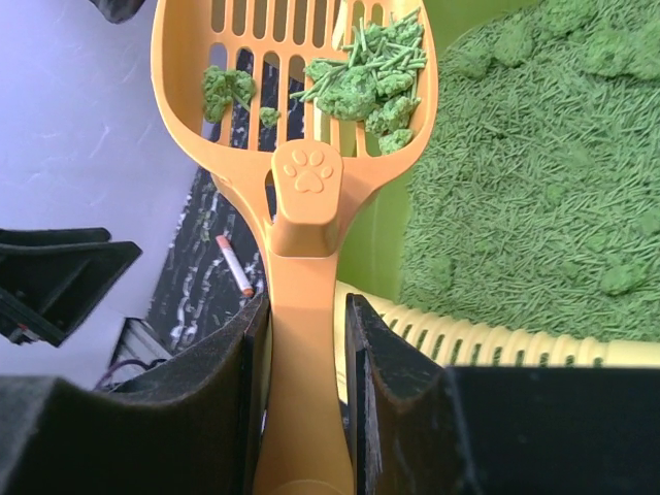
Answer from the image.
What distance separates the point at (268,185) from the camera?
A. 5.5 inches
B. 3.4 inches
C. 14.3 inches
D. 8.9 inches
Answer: A
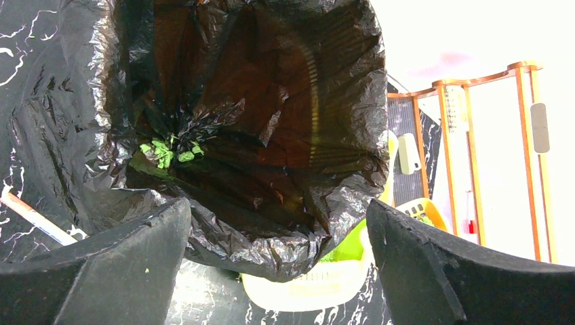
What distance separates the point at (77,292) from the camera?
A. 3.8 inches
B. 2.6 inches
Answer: B
